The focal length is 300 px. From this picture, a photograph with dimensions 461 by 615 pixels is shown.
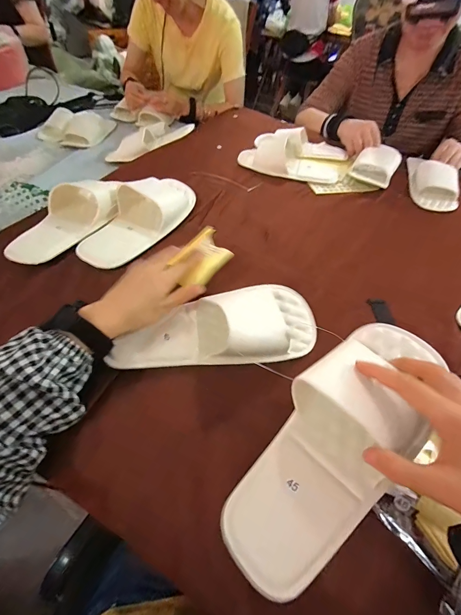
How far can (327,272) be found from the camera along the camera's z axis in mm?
502

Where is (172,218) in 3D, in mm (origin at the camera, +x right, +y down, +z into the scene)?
(-102, -156, 521)

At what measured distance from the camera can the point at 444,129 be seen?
88.9 centimetres

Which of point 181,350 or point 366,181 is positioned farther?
point 366,181

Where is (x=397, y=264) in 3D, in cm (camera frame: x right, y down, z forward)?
(29.2, -7.5, 52.0)

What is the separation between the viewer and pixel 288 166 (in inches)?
27.03

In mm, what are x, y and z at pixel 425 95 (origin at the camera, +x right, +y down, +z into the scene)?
(554, -603, 846)

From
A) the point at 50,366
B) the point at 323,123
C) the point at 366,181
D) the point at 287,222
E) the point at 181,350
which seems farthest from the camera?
the point at 323,123

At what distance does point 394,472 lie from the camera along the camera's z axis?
21.6 centimetres

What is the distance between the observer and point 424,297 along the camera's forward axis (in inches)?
18.68

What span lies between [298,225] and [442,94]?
68.8cm

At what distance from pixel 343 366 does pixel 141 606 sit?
41.2 centimetres

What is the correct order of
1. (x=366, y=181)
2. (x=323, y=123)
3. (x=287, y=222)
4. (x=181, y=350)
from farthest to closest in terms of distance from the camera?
(x=323, y=123)
(x=366, y=181)
(x=287, y=222)
(x=181, y=350)

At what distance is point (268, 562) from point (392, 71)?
1.135 meters

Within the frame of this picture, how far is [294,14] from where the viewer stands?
1915mm

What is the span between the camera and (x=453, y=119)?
0.864 m

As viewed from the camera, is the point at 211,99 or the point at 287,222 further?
the point at 211,99

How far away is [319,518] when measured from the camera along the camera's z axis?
24.9 centimetres

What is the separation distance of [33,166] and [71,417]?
2.488ft

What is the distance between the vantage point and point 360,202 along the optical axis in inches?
25.27

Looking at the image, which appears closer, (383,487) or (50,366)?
(383,487)

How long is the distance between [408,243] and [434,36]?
623 millimetres

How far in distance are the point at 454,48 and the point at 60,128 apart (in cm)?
111.8
